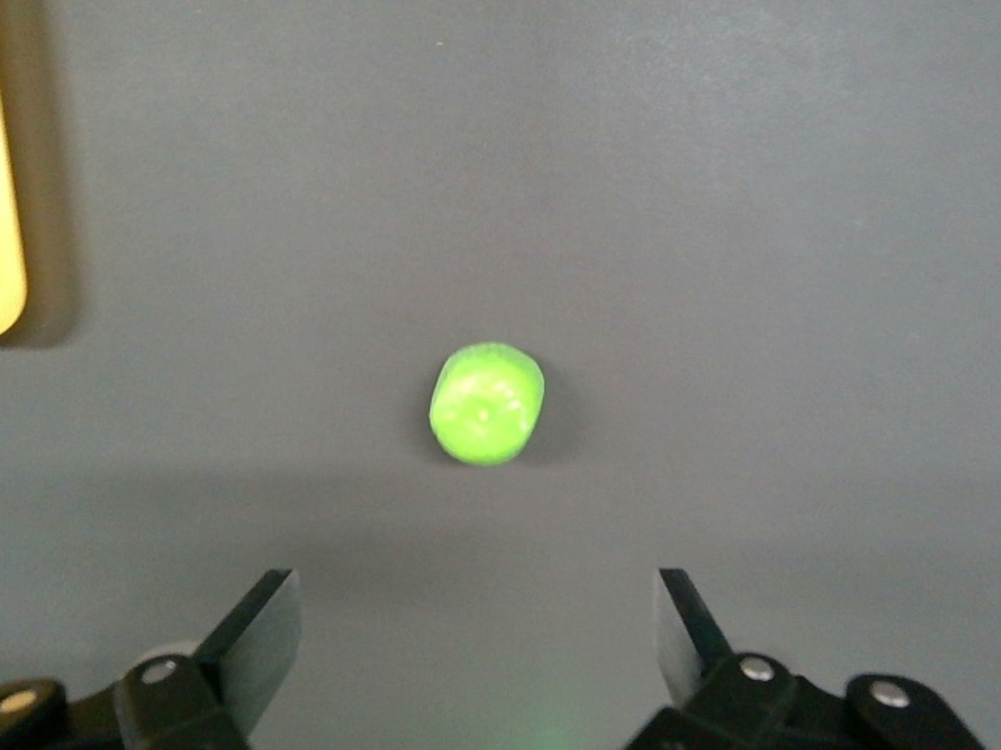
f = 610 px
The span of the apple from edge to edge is 0.06 meters.
